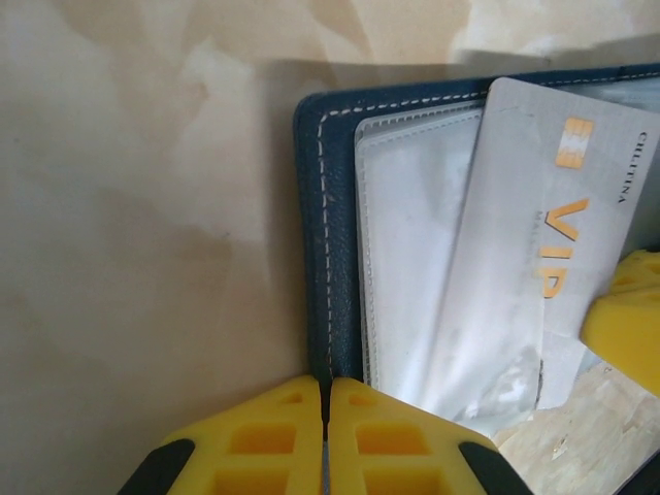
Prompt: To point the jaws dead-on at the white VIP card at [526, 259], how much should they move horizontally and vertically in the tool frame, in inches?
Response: 2.0 in right, 1.0 in up

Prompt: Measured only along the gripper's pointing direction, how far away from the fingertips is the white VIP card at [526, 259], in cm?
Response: 2.1 cm

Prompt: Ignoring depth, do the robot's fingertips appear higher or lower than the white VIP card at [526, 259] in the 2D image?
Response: lower

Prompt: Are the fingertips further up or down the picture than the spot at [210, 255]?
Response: down

